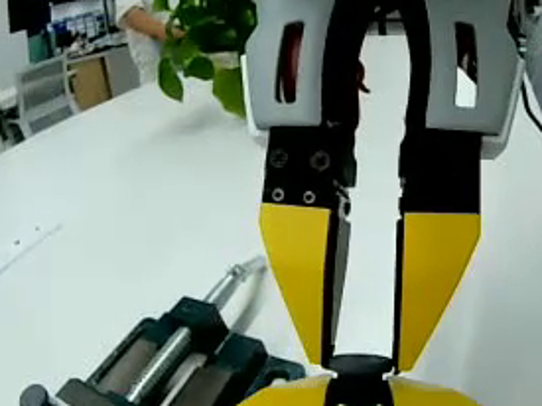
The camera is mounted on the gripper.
How far off is the dark grey rubber stopper at (x=359, y=369) from the surface at (x=367, y=371) (mm)? Leave out the unit. 2
Work out how far the dark grey rubber stopper at (x=359, y=369) is from the camera's viewpoint. I need it in mm. Leave out the unit. 110
Camera distance of the surface at (x=428, y=48) (mm)? Leave out the unit. 106
Which one is more distant from the lens: the surface at (x=379, y=229) or the surface at (x=375, y=361)? surface at (x=379, y=229)
How far does the surface at (x=367, y=371) lie from the point of view of this shot (mm)? Leave out the unit. 110
What's the z-distance of the surface at (x=399, y=66) from the camera (mm)? Leave out the unit. 1066
